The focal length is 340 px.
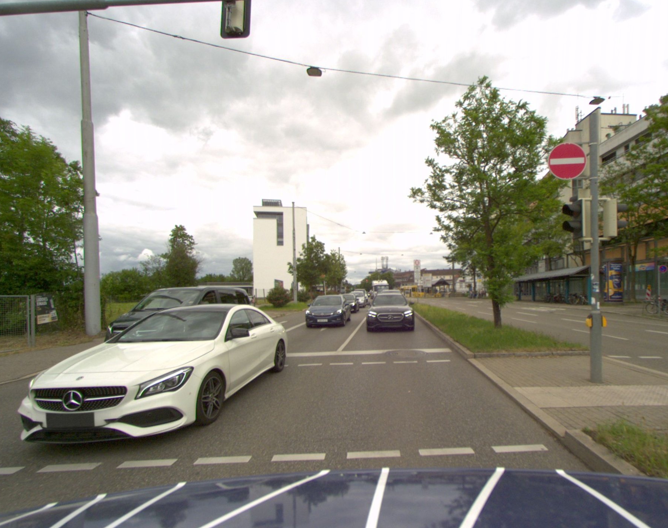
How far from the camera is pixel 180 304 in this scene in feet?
34.9

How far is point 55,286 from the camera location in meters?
13.1

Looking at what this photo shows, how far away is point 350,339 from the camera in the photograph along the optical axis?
38.7 feet

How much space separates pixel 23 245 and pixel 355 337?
495 inches

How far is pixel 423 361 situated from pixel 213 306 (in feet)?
21.0

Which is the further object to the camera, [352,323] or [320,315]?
[352,323]

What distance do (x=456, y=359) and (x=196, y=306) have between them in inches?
270

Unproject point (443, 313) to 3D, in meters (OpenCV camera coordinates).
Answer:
(5.74, 2.55, 16.72)

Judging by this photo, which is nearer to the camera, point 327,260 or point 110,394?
point 110,394

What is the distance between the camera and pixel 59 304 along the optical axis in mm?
12758

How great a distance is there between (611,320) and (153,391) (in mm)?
22887

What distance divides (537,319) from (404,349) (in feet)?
44.0

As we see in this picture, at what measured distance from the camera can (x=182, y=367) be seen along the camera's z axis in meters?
4.22

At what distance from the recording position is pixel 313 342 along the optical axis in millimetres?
11766

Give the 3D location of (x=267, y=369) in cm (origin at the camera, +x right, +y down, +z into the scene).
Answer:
(-113, 189, 616)

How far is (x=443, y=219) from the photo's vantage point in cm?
1058

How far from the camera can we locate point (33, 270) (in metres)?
12.7

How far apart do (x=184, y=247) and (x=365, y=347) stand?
6351 cm

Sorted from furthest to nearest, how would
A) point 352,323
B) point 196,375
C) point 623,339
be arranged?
point 352,323
point 623,339
point 196,375

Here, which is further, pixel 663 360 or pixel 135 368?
pixel 663 360

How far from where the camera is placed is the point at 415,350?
8.94 metres

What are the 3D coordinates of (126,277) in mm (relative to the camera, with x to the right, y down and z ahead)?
(-31550, 2505, 59014)

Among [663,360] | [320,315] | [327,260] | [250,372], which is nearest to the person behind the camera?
[250,372]
